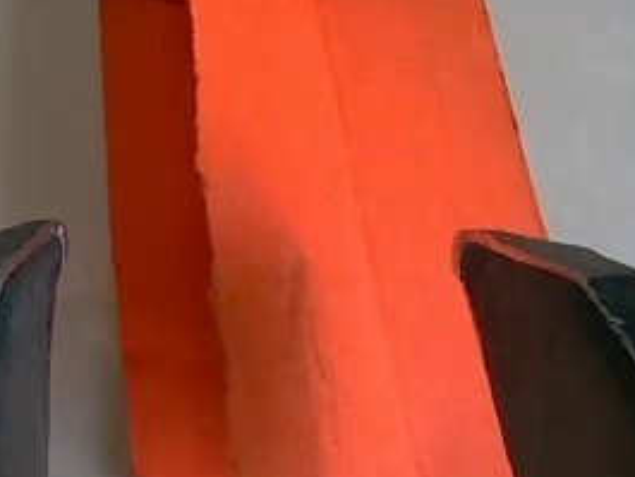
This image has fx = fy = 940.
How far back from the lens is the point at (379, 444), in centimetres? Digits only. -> 12.8
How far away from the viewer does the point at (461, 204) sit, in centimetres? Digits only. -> 15.2
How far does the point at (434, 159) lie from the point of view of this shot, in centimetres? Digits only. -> 15.3
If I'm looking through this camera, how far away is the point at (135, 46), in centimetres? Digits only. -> 13.8
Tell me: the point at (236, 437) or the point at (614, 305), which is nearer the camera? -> point at (614, 305)
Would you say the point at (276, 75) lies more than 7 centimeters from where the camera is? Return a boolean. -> True
